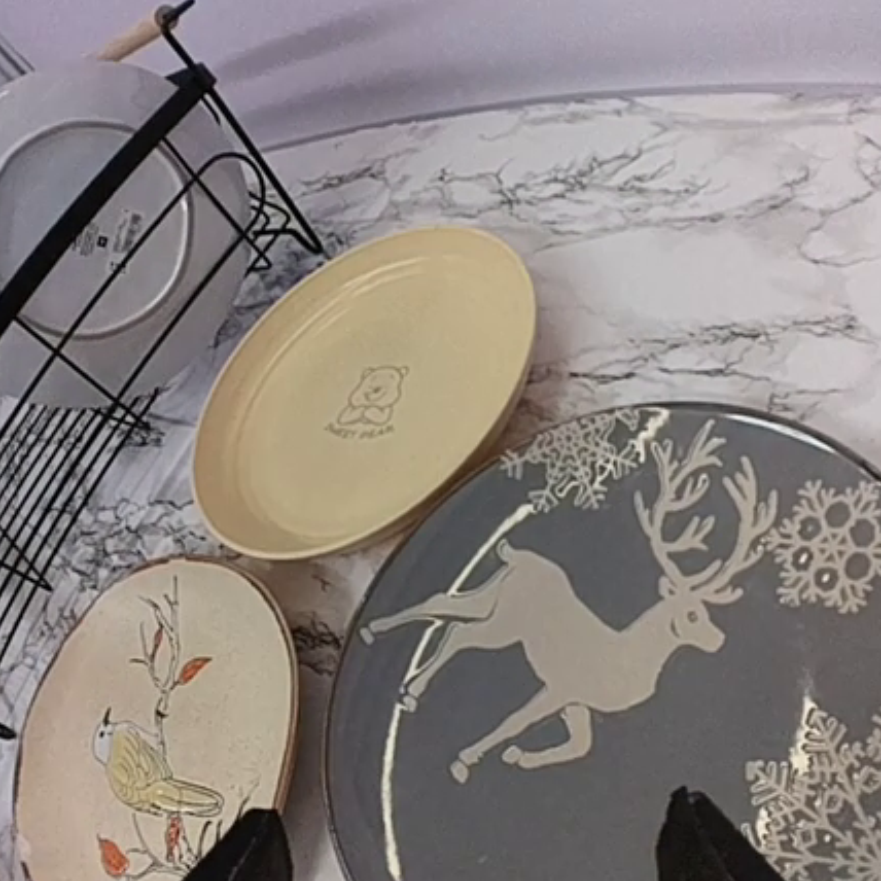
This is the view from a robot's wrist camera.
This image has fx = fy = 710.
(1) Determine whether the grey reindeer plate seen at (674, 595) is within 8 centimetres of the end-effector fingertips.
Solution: no
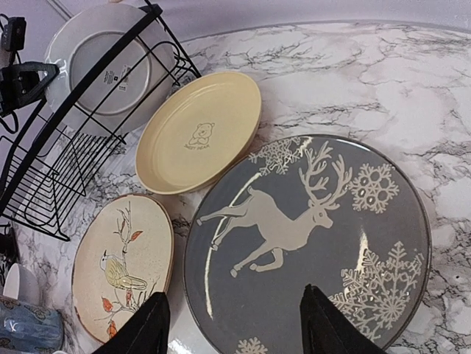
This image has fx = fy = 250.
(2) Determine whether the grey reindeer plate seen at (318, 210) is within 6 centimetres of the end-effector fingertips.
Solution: no
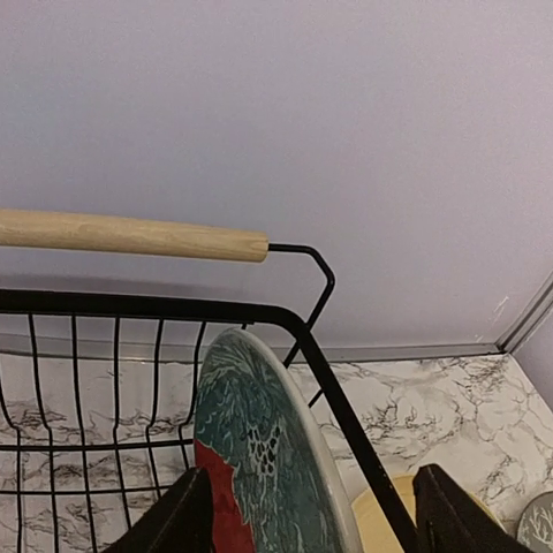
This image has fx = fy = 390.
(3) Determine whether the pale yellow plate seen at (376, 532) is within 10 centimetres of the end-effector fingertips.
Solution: no
